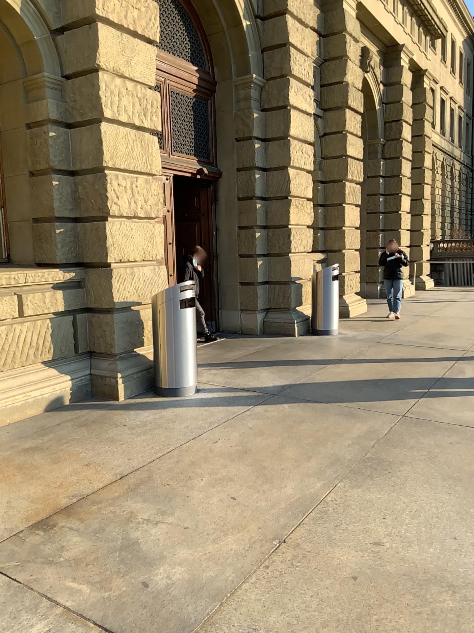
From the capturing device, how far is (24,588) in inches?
102

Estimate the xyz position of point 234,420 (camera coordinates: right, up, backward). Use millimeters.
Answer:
(-14, -1039, -4922)

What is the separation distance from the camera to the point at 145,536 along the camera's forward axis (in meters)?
3.02

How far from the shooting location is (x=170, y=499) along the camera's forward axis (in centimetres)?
344

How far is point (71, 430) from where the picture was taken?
465 centimetres

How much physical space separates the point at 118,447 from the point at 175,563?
1668 mm

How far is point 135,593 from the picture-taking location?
2.54 m

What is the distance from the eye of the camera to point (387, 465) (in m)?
3.89

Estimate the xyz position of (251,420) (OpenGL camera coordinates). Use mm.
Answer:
(149, -1039, -4918)

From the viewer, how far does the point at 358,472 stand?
3.79 metres

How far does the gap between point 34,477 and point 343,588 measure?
89.7 inches

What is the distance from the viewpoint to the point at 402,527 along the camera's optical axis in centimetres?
306

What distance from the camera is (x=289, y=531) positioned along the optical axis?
3.04 m

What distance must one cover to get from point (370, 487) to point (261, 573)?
1.19 meters

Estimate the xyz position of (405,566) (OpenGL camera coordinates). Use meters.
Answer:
(0.87, -1.32, -2.70)
